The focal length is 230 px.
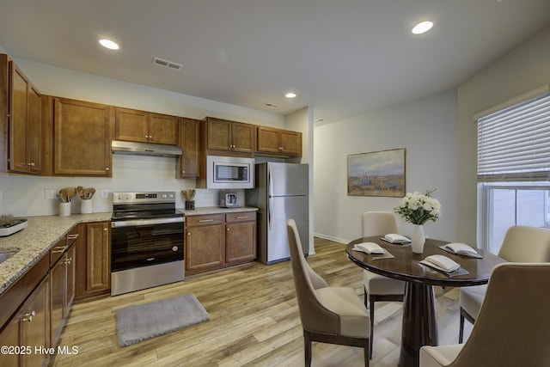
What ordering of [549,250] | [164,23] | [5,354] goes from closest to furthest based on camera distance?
1. [5,354]
2. [549,250]
3. [164,23]

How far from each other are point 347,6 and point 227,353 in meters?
2.87

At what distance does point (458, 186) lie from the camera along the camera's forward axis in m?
3.22

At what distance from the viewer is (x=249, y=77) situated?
10.2 ft

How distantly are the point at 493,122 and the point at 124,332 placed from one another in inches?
171

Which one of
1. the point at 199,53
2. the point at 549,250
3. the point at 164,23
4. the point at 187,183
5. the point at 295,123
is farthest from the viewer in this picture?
the point at 295,123

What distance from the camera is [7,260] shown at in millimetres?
1179

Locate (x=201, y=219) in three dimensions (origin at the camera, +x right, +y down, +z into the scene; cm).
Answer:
(-104, 51, 330)

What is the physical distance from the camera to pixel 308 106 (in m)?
4.20

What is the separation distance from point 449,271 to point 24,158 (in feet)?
11.3

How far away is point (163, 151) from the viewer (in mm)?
3172

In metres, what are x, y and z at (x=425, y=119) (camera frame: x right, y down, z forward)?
(2.45, -1.03, 3.78)

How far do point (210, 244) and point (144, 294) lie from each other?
37.9 inches

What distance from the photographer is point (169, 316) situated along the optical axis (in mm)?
2258

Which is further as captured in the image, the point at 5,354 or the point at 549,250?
the point at 549,250

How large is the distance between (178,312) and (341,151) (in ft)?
13.9

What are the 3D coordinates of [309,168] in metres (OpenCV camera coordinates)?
(0.64, -0.27, 4.30)

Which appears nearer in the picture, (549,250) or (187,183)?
(549,250)

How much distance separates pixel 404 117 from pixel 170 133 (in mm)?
3836

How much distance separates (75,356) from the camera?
1.76m

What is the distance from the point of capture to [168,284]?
3.00m

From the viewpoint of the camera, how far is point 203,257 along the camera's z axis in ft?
10.9

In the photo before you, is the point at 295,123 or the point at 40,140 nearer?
the point at 40,140
